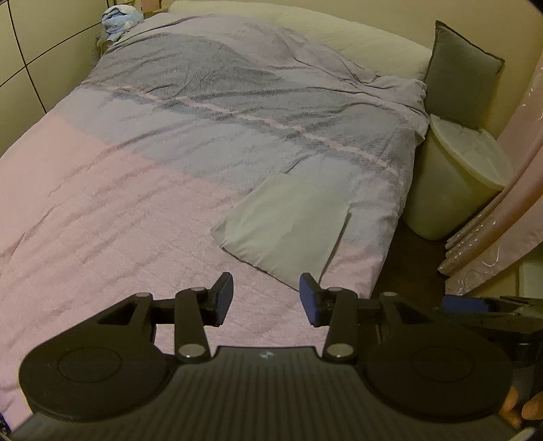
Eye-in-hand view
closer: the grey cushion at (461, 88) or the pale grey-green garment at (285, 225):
the pale grey-green garment
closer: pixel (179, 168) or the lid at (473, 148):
pixel (179, 168)
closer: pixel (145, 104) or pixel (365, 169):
pixel (365, 169)
